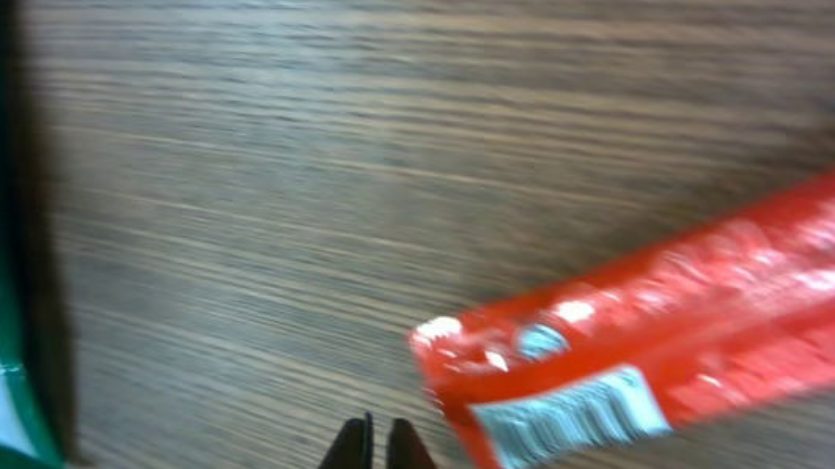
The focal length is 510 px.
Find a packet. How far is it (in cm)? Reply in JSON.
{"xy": [727, 321], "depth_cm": 7.3}
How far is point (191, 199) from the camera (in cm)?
12.0
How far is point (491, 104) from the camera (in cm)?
8.9
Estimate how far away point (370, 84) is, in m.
0.096
